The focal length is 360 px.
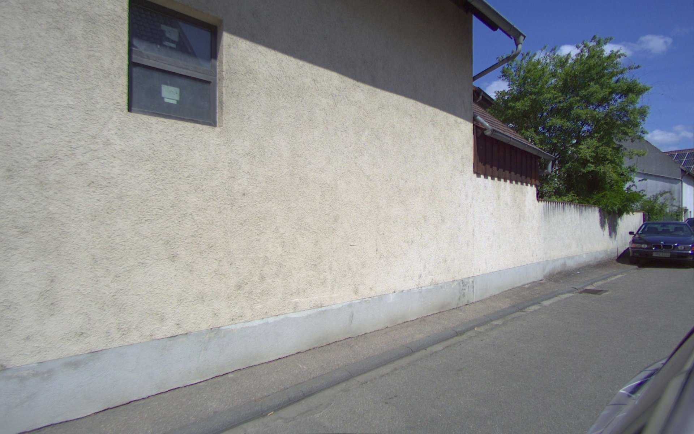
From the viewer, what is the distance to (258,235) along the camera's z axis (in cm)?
366

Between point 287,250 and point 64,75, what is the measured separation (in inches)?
92.4

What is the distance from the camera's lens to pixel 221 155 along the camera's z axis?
11.3 ft

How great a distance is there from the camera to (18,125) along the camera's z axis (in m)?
2.47

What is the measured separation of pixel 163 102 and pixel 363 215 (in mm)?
2559

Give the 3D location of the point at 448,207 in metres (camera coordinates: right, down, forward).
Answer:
(1.73, -0.09, 5.89)

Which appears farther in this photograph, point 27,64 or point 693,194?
point 693,194

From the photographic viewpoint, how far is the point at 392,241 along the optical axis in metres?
4.99

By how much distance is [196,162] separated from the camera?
3.27 meters

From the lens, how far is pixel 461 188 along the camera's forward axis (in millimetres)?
6153

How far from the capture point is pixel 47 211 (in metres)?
2.58

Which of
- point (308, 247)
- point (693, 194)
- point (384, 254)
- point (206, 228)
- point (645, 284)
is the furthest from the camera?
point (693, 194)

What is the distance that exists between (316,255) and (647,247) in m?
12.6

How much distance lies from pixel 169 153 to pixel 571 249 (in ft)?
34.7

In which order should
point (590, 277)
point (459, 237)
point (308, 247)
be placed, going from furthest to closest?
point (590, 277)
point (459, 237)
point (308, 247)

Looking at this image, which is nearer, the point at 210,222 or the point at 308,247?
the point at 210,222

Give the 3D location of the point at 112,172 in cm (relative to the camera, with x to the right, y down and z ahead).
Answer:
(-181, -31, 283)

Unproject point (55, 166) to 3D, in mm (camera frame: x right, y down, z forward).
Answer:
(-2084, -321, 2608)

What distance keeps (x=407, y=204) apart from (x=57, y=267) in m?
4.04

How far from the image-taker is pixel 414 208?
533 cm

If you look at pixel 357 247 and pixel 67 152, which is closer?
pixel 67 152

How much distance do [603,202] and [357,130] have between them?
37.3ft

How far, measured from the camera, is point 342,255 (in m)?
4.36
